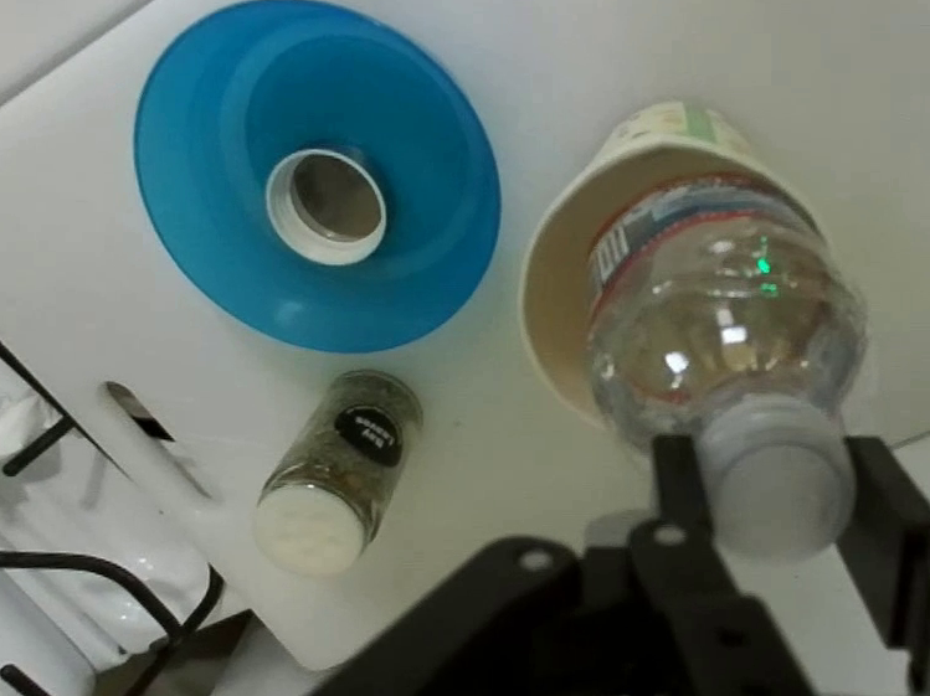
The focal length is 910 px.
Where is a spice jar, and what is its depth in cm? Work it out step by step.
Position in the image: (345, 468)
Edge pixels: (294, 442), (387, 504)
Apparent size = √((387 - 294)² + (504 - 442)²) = 112 px
True size ≈ 4.1 cm
Depth = focal length · true size / apparent size = 910 · 4.1 / 112 = 33.3 cm
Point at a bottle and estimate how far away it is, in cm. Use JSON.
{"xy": [723, 315], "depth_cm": 18.3}
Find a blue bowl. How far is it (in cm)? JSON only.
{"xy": [206, 204], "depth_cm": 32.4}
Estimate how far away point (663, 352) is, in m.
0.186
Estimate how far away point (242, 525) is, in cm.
43.8
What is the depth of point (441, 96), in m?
0.313
